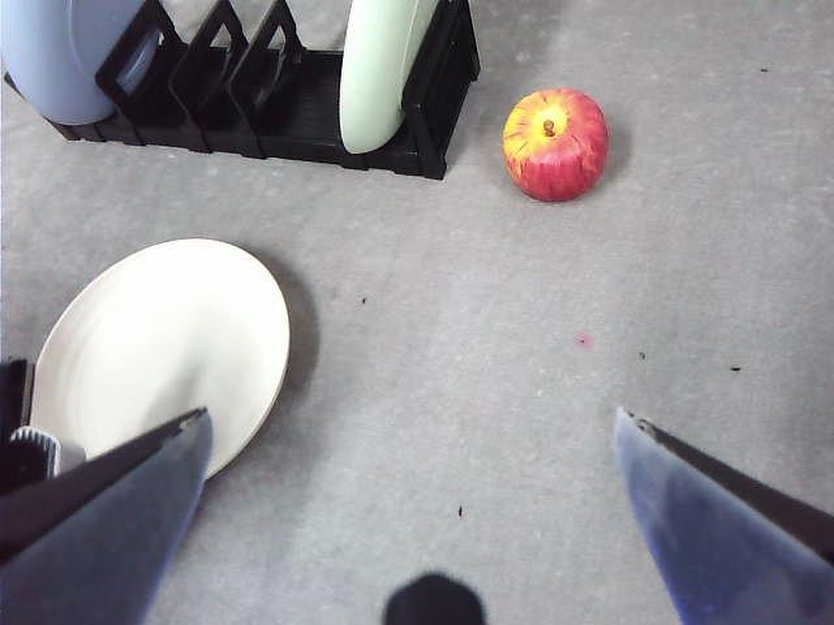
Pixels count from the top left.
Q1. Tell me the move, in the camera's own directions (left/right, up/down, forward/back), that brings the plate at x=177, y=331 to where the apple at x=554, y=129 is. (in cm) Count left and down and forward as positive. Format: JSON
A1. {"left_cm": -27.5, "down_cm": -13.5, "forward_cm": -6.6}

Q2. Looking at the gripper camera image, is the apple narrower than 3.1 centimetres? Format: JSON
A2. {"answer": false}

